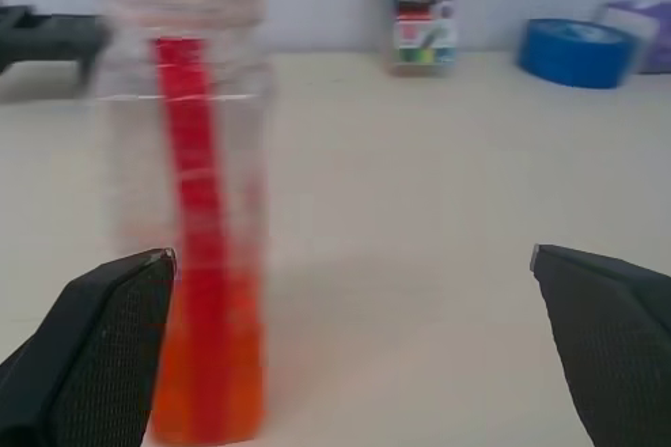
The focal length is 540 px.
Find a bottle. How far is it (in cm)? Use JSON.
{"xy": [184, 72], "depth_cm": 13.2}
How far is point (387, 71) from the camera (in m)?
0.546
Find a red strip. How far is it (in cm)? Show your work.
Pixel: (190, 118)
Opposite edges: (180, 241), (224, 237)
Size in pixels = √((224 − 180)² + (241 − 237)²) = 44 px
True size ≈ 1.2 cm
Depth = focal length × true size ÷ size in pixels = 540 × 1.2 ÷ 44 = 14.7 cm
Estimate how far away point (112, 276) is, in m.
0.081
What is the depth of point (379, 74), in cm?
54.1
